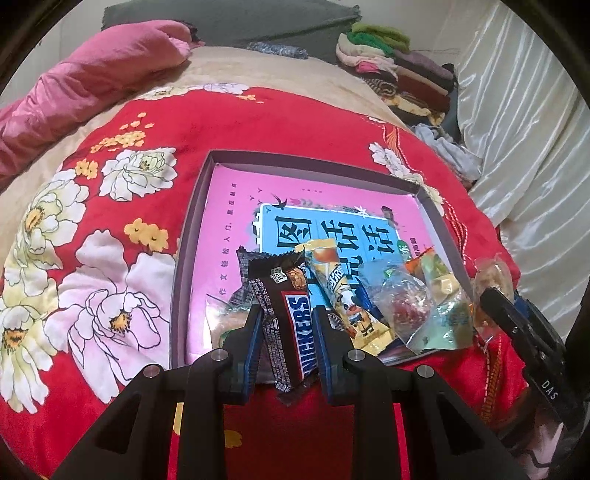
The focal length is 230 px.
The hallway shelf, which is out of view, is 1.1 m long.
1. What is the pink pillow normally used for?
It is used for resting your head on.
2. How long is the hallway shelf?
1.1 m
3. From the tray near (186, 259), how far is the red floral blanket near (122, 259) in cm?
6.7 cm.
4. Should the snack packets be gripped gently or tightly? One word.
Gently
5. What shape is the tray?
The tray is rectangular.
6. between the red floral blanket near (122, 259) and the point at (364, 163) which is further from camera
The point at (364, 163).
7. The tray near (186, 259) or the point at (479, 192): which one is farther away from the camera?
The point at (479, 192).
